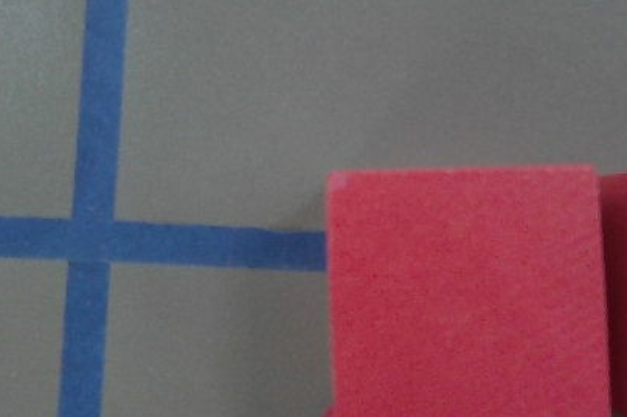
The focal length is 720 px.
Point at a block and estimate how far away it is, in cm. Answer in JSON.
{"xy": [469, 276], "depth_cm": 12.8}
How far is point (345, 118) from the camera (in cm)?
17.9
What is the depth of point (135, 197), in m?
0.176
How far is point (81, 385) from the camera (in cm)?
17.4
